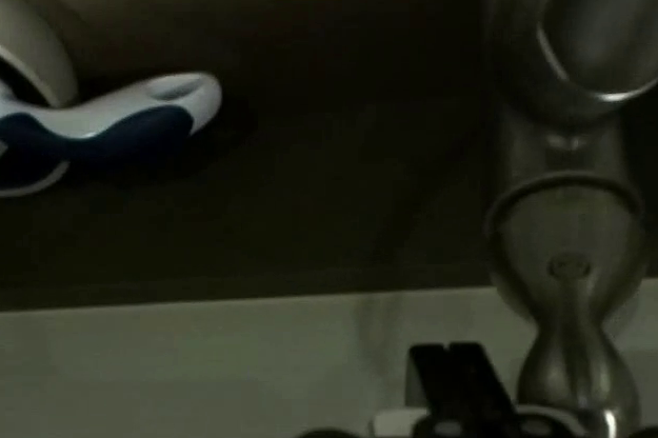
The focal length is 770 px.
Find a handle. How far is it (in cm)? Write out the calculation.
Location: (142, 119)
Endpoints: (102, 96), (112, 161)
Span in the image = √((112 − 102)² + (161 − 96)²) = 66 px
Physical span ≈ 3.1 cm
Depth = focal length × physical span / span in the image = 770 × 3.1 / 66 = 36.2 cm
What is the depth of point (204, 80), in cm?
37.4
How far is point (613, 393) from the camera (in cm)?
21.1
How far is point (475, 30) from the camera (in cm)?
35.9
